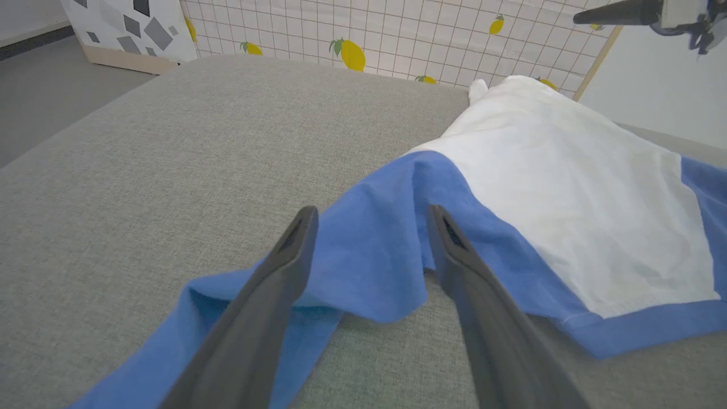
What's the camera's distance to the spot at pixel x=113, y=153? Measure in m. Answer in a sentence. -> Along the camera's viewing axis, the spot at pixel x=113, y=153 is 0.232m out.
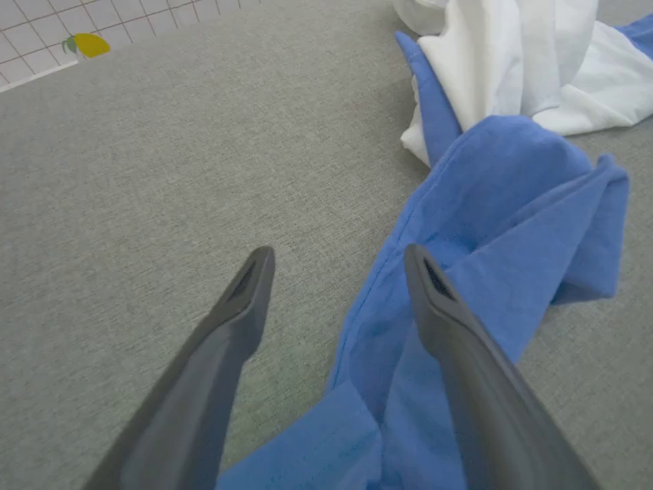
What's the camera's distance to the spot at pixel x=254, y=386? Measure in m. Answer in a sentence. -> Along the camera's viewing axis, the spot at pixel x=254, y=386 is 0.134m out.
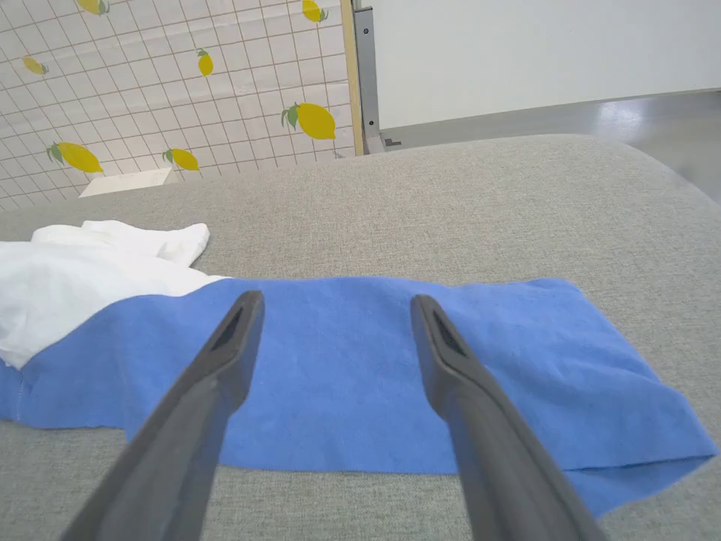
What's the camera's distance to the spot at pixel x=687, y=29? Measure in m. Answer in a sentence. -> Along the camera's viewing axis, the spot at pixel x=687, y=29 is 0.910m out.
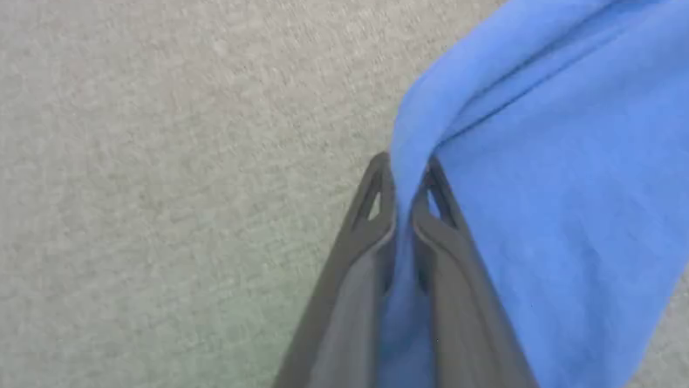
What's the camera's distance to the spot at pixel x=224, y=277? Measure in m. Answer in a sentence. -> Along the camera's viewing axis, the spot at pixel x=224, y=277 is 0.137m out.
